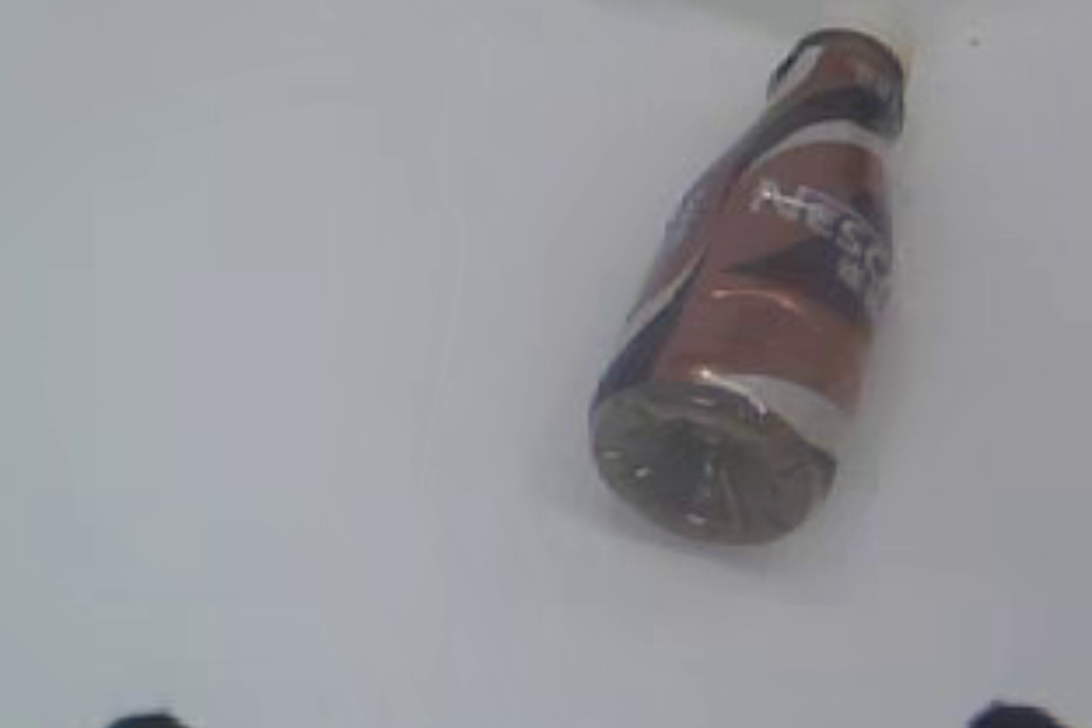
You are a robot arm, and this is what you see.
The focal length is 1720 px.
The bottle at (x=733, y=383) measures 5.3 centimeters across.
